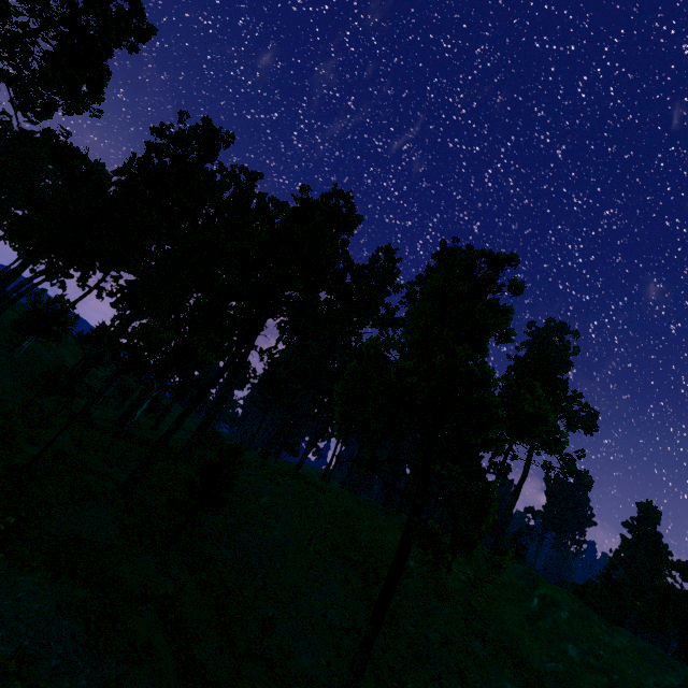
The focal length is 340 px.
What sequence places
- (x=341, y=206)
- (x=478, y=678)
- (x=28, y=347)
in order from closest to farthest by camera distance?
(x=478, y=678), (x=341, y=206), (x=28, y=347)

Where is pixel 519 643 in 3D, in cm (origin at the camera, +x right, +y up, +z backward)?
(1435, -2445, -2809)

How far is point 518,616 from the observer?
31.0m

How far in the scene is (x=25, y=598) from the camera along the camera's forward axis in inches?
379

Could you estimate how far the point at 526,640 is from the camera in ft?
93.9

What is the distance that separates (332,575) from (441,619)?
884cm

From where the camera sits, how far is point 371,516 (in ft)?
119

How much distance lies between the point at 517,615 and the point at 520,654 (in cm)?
432

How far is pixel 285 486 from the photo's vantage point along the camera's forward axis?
30.5 metres

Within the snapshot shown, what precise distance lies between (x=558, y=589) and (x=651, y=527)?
55.3 m

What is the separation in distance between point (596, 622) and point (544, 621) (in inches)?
200

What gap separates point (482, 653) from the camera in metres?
23.6

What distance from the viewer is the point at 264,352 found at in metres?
22.3

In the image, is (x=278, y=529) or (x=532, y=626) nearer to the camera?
(x=278, y=529)

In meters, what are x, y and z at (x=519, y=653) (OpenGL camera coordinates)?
(13.89, -24.43, -27.19)

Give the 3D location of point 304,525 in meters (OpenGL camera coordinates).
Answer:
(-3.15, -14.56, -27.66)

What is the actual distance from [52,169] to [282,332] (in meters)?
62.6

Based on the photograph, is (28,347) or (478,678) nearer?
(478,678)

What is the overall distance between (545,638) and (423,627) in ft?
44.8

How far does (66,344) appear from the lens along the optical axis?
6856cm

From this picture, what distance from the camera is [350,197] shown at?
139 ft

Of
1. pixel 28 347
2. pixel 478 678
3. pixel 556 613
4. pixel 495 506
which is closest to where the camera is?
pixel 495 506

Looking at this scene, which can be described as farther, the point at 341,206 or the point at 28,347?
the point at 28,347
